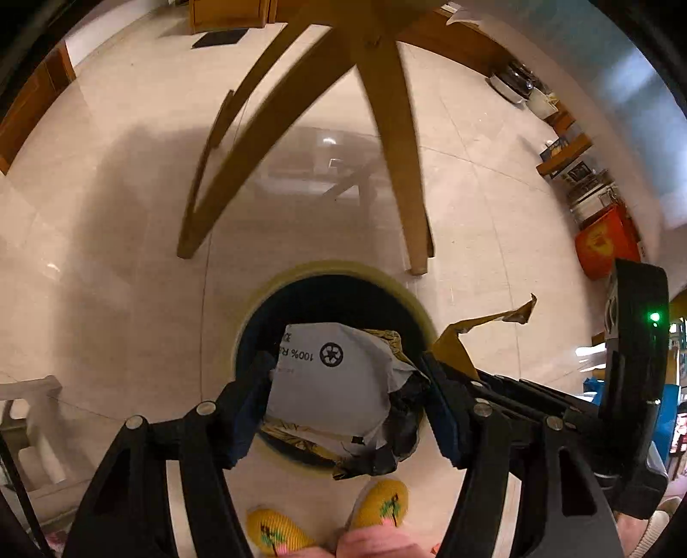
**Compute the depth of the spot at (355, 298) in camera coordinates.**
It's roughly 33.7 cm from the lens.

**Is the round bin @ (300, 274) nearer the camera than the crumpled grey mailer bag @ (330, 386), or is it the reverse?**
the crumpled grey mailer bag

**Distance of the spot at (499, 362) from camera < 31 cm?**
no

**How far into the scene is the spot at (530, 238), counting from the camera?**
Looks like 74.6 cm.

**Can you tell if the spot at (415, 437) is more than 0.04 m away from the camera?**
yes

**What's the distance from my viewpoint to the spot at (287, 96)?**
Its depth is about 16.9 cm.

